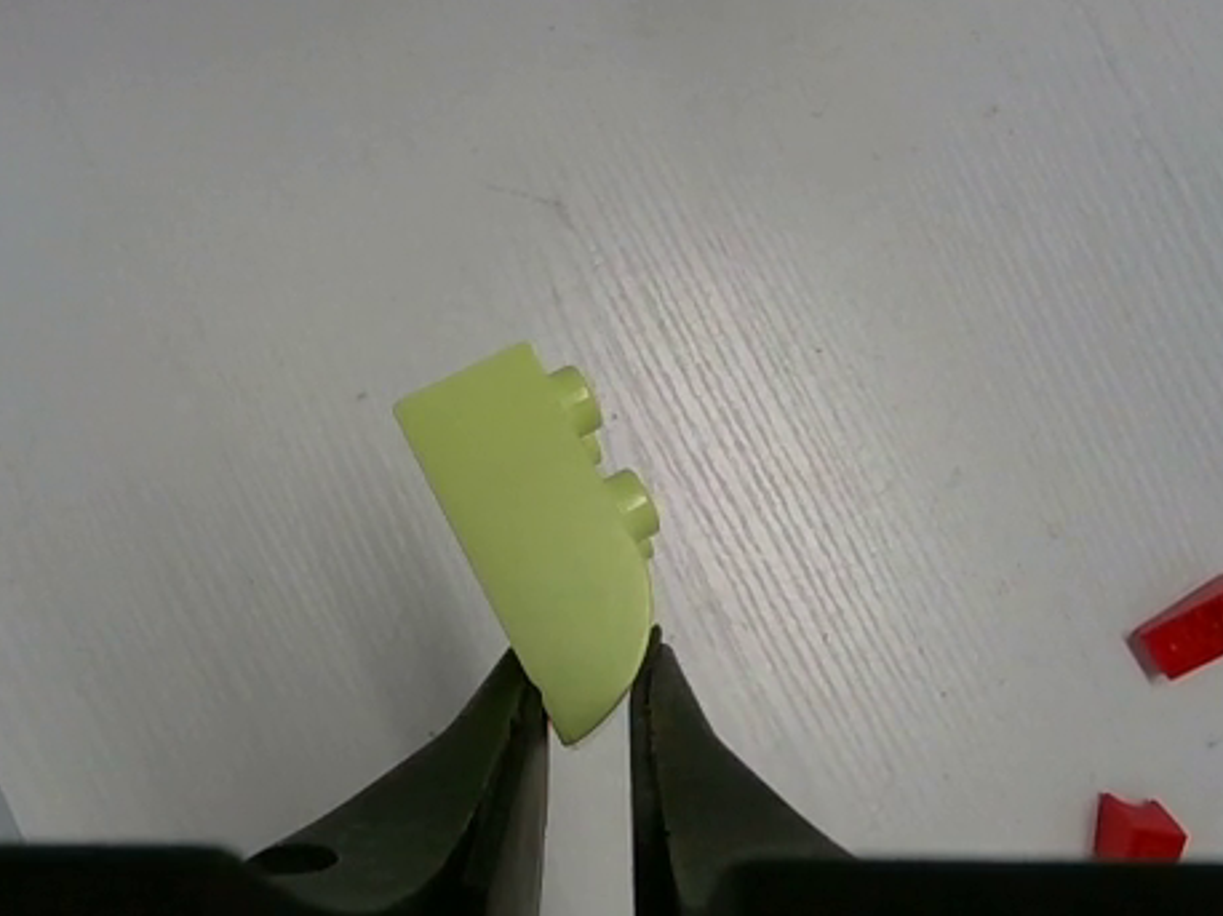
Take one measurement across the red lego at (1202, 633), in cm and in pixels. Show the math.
Actual span ≈ 1.9 cm
Endpoints: (1185, 599), (1215, 659)
Apparent span = √((1215 − 1185)² + (659 − 599)²) = 67 px
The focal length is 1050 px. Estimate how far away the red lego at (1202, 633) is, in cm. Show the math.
Distance = focal length × actual span / apparent span = 1050 × 1.9 / 67 = 29.8 cm
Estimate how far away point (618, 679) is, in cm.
12.4
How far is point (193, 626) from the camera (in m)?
0.288
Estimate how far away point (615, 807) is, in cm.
29.2
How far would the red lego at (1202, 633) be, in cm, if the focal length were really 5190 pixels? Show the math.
Distance = focal length × actual span / apparent span = 5190 × 1.9 / 67 = 147.2 cm
